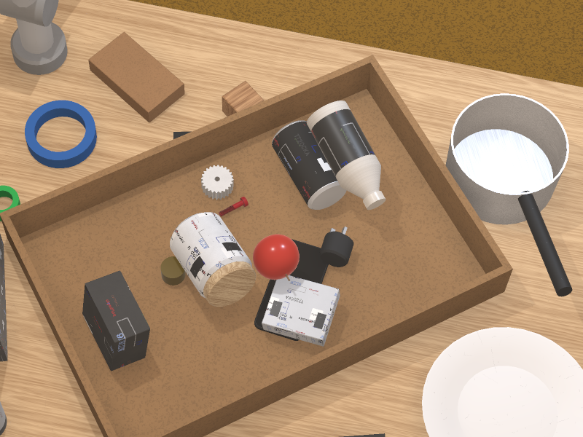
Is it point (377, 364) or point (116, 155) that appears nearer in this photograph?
point (377, 364)

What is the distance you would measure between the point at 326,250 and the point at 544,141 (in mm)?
384

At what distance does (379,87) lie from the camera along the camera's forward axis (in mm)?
2209

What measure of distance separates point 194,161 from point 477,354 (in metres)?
0.507

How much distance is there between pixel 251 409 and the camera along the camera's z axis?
2.001 meters

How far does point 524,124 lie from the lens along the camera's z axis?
2.208 metres

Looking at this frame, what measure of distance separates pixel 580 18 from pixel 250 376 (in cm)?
74.8

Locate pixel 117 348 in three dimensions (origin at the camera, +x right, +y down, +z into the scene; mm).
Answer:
(-233, 174, 1972)

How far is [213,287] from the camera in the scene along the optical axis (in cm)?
199.9

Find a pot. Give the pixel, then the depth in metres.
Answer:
(511,163), 2.208 metres

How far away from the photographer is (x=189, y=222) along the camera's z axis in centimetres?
204.6

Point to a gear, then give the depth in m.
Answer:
(217, 182), 2.156 m

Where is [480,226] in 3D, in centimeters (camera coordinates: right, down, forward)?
(26.7, 1.1, 207.6)

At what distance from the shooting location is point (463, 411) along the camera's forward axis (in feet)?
6.631

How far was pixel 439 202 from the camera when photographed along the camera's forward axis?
2.174 m

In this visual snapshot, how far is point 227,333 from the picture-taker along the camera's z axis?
2.066 meters

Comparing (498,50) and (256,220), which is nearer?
(256,220)

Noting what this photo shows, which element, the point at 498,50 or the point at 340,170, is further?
the point at 498,50

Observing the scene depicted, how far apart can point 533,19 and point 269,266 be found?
0.604 metres
